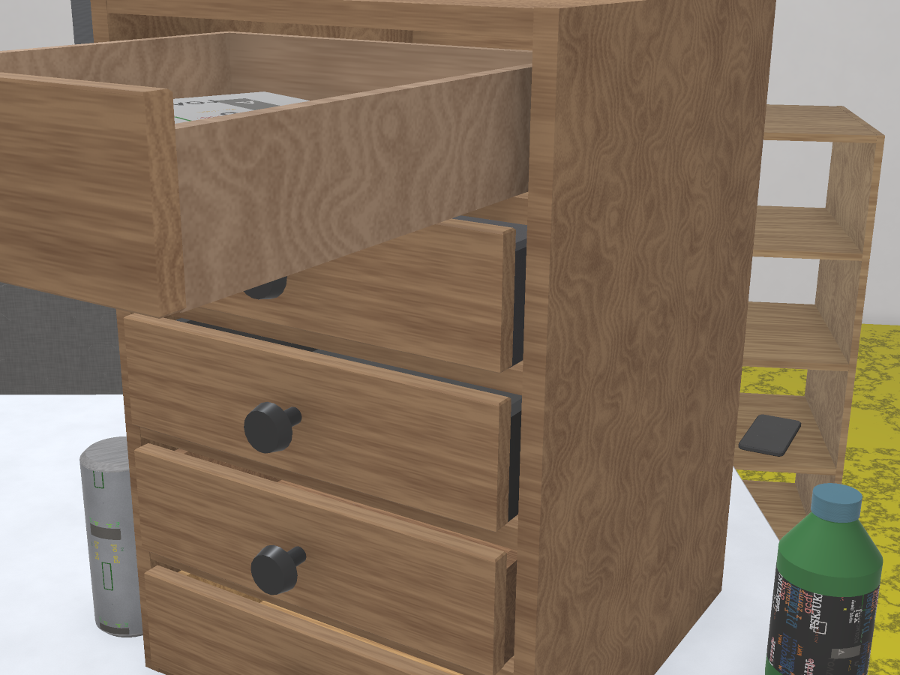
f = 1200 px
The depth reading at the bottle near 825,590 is 29.3 inches.
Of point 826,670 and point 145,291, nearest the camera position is point 145,291.
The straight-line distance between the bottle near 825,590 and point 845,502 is 2.2 inches.
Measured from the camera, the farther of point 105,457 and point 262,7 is point 105,457.
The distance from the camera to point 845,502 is 29.4 inches.
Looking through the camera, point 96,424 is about 47.4 inches away.
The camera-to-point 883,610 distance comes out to 85.0 inches.
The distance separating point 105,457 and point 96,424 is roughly 16.4 inches.
